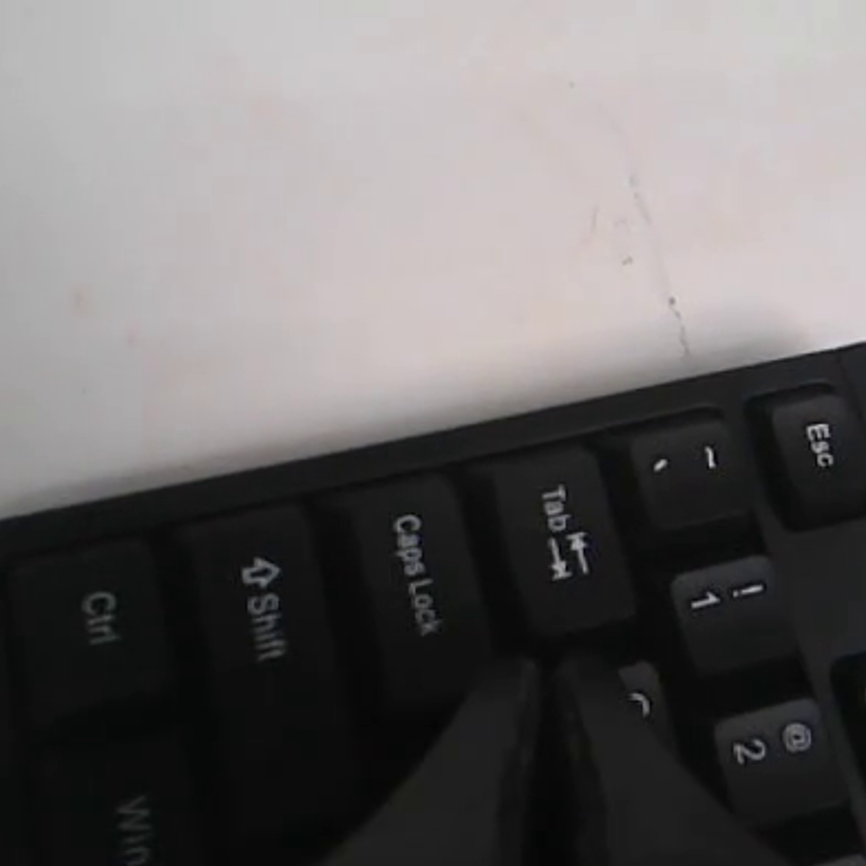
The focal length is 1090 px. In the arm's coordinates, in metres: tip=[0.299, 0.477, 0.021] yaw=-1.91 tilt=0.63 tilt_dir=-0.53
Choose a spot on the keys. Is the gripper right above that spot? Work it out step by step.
Keys: at (409, 579)
Spot straight below the gripper: (504, 788)
Offset right in the image ≈ -0.015 m
Offset up in the image ≈ 0.025 m
Image right, in the arm's axes = (cos(yaw), sin(yaw)) = (cos(-1.91), sin(-1.91)) = (-0.333, -0.943)
Image up, in the arm's axes = (-sin(yaw), cos(yaw)) = (0.943, -0.333)
Move = offset right * image right + offset up * image up = -0.015 * (-0.333, -0.943) + 0.025 * (0.943, -0.333) = (0.029, 0.006) m
Target = tip + move = (0.299, 0.477) + (0.029, 0.006) = (0.328, 0.483) m
Length of the move = sqrt(0.029^2 + 0.006^2) = 0.030 m
Lined up (within 0.02 m)? 0.030 >= 0.02, so no
